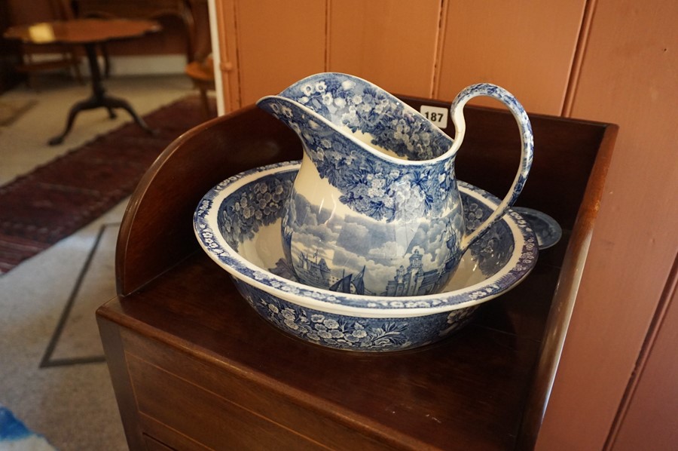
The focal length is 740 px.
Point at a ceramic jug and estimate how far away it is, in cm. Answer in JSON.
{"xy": [379, 186], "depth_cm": 79.6}
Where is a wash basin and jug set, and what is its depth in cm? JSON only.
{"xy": [368, 220], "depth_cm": 80.4}
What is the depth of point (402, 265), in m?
0.81
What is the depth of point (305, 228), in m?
0.83
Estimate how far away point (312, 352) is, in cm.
83.2
